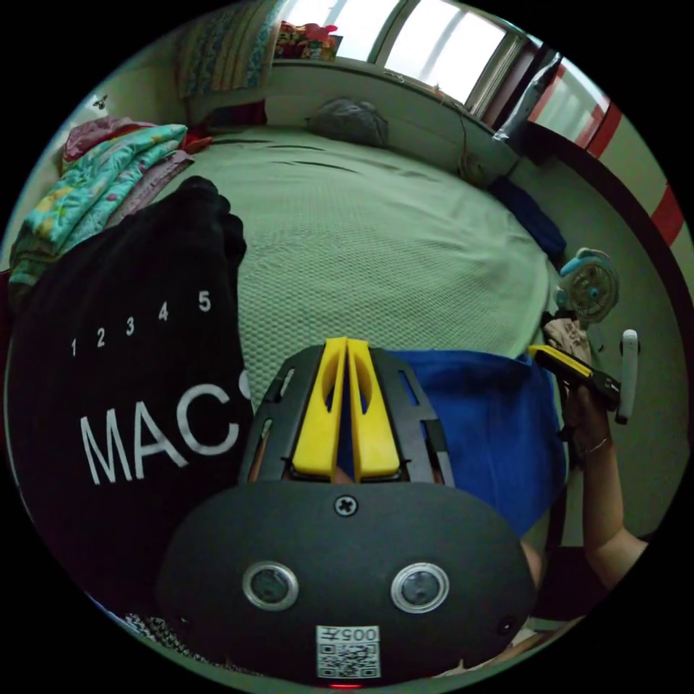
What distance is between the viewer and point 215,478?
0.460 feet

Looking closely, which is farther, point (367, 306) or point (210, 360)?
point (367, 306)

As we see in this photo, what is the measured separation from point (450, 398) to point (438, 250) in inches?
16.29

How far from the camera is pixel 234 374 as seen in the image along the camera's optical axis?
0.563ft

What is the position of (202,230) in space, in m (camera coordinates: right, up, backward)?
(-0.153, 0.126, -0.153)

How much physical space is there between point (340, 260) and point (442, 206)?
713mm

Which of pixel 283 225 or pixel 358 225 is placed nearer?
pixel 283 225

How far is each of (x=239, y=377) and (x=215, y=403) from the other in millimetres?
35

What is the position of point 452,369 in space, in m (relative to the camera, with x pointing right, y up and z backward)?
(0.178, -0.028, -0.328)

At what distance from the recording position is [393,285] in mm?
392

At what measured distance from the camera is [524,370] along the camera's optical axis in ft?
1.243

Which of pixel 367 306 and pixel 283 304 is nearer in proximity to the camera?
pixel 283 304

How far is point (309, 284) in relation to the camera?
0.335m

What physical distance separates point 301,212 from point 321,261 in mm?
189

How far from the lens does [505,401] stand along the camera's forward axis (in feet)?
1.199

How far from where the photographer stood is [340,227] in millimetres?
427

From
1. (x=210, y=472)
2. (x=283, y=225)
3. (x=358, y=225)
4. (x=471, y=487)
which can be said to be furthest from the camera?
(x=358, y=225)

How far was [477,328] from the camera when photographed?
0.428 metres

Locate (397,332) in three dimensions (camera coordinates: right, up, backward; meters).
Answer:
(0.082, 0.038, -0.351)

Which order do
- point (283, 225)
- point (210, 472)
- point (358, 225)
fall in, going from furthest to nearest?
point (358, 225) → point (283, 225) → point (210, 472)

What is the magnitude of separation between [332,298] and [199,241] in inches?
8.80

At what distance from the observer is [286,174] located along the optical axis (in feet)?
1.687

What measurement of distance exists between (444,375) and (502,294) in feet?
1.479
